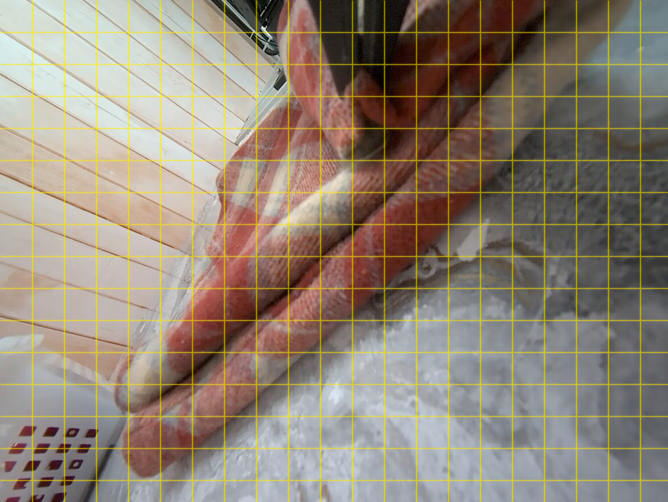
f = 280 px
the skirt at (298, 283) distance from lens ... 4.0 inches.
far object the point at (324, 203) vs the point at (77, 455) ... The point at (77, 455).
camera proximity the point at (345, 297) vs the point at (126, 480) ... The point at (345, 297).
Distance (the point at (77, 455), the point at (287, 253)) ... 11.6 inches.
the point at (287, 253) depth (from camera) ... 3.9 inches.
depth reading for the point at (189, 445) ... 5.1 inches.
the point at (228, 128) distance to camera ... 28.7 inches.
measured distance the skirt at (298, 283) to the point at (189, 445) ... 3.5 inches.
